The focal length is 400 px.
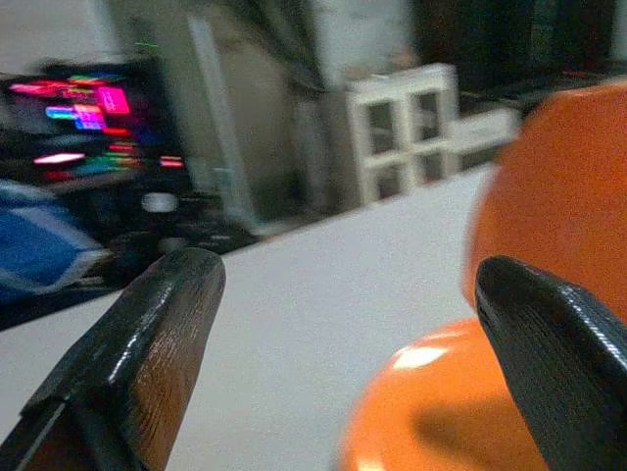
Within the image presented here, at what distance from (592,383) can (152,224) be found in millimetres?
965

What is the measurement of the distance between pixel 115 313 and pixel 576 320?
0.079 meters

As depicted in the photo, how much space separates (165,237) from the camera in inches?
36.93

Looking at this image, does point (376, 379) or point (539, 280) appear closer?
point (539, 280)

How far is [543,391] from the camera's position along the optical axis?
0.244 ft

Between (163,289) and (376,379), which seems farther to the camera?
(376,379)

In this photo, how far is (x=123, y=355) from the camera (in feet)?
0.196

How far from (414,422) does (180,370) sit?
237mm

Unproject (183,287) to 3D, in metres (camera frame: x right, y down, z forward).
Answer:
(-0.027, 0.010, 0.077)

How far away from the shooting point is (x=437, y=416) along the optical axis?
27.0 cm

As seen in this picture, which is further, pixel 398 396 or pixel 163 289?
pixel 398 396

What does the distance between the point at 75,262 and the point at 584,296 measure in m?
0.805

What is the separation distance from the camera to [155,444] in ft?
0.217

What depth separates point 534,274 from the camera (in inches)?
3.25

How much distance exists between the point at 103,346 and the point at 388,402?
26.2cm

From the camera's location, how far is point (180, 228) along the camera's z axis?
926 millimetres

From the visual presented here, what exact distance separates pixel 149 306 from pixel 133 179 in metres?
0.962

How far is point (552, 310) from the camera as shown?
0.072 metres

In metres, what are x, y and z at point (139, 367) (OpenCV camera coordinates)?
(-0.028, 0.020, 0.060)

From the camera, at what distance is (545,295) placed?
0.075m

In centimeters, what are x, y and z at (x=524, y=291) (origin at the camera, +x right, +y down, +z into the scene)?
(4.1, 1.2, 8.1)
